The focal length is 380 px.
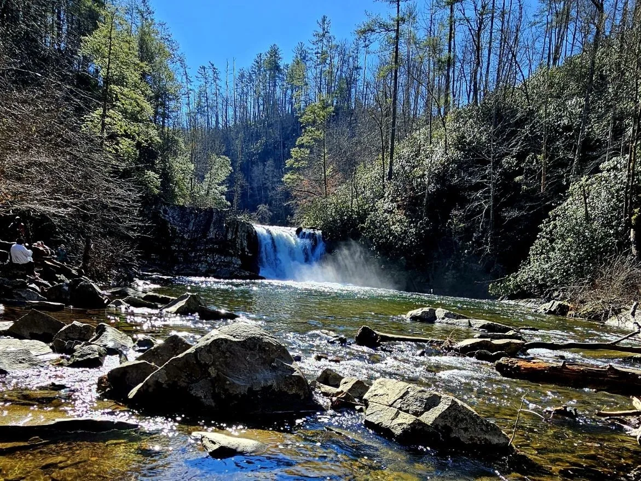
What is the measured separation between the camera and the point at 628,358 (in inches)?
268

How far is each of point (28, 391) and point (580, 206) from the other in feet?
54.5

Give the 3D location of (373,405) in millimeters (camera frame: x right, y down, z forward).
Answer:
(540, 1679, 3902)

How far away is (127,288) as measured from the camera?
35.3 ft

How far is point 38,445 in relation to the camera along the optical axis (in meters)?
2.71

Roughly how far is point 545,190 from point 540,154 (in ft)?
7.09

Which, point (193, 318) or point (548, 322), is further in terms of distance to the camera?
point (548, 322)

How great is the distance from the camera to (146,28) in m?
30.0

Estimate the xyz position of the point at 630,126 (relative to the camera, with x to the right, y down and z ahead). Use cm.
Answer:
(1193, -440, 1477)

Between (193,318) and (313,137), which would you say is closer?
(193,318)

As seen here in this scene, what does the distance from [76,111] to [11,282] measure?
10.3m

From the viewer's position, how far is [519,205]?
1859cm

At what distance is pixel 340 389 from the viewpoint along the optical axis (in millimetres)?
4383

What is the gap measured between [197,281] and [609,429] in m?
16.9

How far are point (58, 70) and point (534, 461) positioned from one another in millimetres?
17574

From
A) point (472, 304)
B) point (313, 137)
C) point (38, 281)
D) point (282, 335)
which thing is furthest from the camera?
point (313, 137)

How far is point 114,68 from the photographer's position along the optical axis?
58.5ft

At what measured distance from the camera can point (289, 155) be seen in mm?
67312

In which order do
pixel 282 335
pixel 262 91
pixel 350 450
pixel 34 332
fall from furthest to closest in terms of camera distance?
pixel 262 91
pixel 282 335
pixel 34 332
pixel 350 450

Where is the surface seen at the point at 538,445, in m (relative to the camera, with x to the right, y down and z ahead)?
(1.98, 1.85, 3.48)

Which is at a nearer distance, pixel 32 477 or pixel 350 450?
pixel 32 477

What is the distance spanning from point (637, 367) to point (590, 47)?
1862cm

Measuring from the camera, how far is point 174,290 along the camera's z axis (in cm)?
1398
